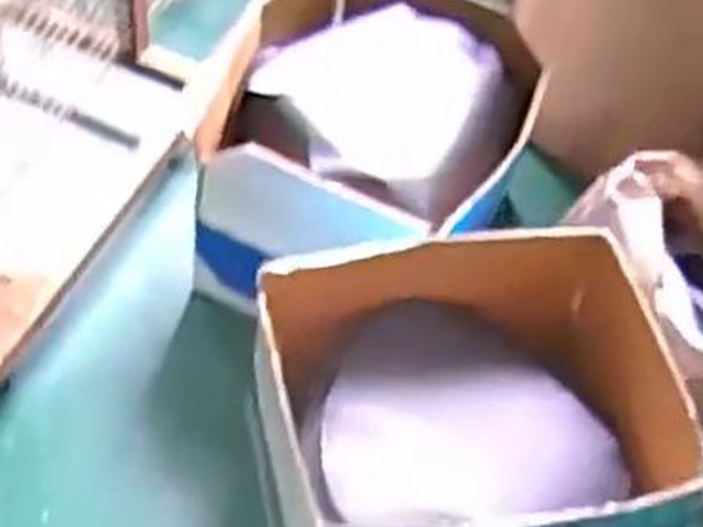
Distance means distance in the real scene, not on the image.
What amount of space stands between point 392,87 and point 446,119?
0.300 ft

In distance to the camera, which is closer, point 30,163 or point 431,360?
point 431,360

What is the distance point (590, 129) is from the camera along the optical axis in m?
1.871

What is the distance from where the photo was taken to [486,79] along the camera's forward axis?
5.462 feet

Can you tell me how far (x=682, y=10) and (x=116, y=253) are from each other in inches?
34.77

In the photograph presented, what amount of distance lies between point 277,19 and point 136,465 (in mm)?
680

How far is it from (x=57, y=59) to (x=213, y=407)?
0.585 meters

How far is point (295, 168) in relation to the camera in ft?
5.007

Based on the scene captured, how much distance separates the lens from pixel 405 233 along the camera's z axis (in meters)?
1.475

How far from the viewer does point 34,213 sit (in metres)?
1.749

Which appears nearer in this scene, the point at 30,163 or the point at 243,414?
the point at 243,414

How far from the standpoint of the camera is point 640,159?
5.465ft

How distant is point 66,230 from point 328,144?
0.505 meters

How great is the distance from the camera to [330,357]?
1409mm

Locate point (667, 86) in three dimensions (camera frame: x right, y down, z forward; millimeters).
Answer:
(462, -261, 1765)

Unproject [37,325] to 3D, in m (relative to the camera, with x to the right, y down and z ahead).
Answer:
(-0.437, 0.086, 1.598)

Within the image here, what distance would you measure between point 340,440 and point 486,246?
0.294 metres

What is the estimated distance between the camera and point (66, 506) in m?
1.528

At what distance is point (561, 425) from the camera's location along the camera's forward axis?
1510 millimetres

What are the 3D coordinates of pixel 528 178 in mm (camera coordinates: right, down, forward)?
(280, -136, 1894)
